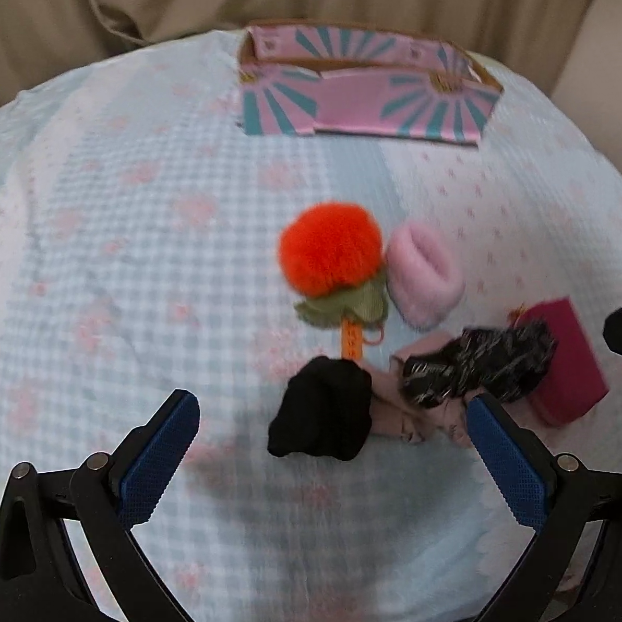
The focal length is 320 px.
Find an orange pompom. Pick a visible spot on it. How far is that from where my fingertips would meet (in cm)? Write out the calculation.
Where the fingertips would meet: at (334, 391), depth ~ 13.1 cm
Orange pompom: at (332, 248), depth ~ 24.1 cm
Ahead = object depth - fingertip depth = 24.1 - 13.1 = 11.0 cm
Right of the fingertips ~ -0.1 cm
Down from the fingertips ~ -7.9 cm
Distance = sqrt(ahead**2 + right**2 + down**2) = sqrt(11.0**2 + (-0.1)**2 + (-7.9)**2) = 13.5 cm
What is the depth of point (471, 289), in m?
0.29
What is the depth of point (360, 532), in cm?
18.3
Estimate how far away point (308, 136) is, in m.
0.35
